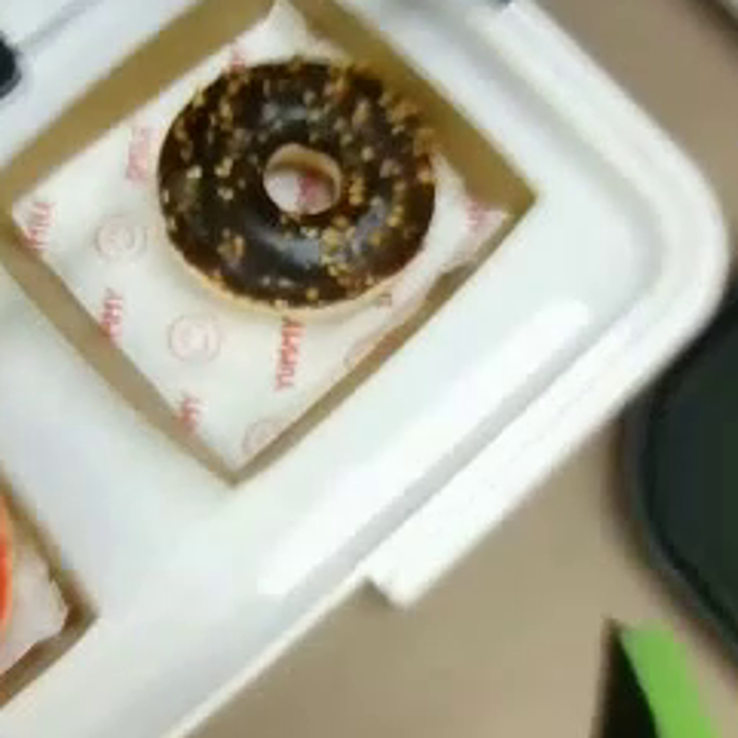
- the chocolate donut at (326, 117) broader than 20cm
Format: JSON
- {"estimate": false}
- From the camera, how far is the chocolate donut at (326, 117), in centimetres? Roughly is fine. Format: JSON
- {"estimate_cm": 36}
